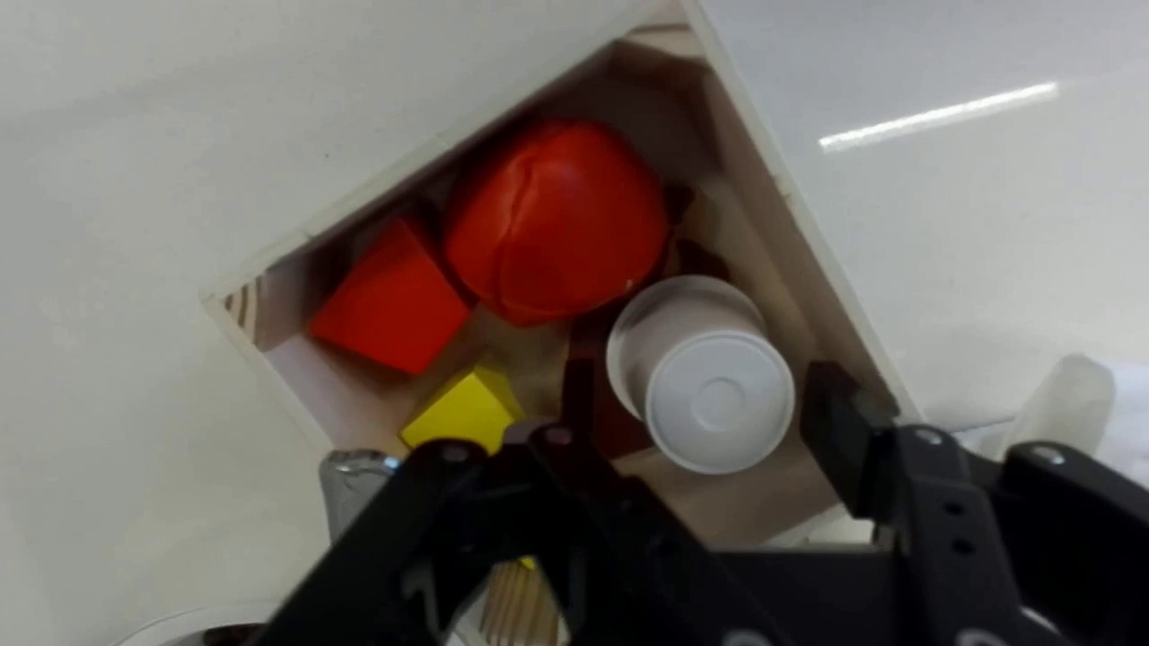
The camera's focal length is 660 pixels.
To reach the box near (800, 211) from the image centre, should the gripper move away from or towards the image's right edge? towards
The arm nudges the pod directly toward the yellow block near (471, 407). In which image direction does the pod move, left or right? left
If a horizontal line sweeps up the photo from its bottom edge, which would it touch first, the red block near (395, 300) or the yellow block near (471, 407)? the yellow block
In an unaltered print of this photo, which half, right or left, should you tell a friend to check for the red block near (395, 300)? left
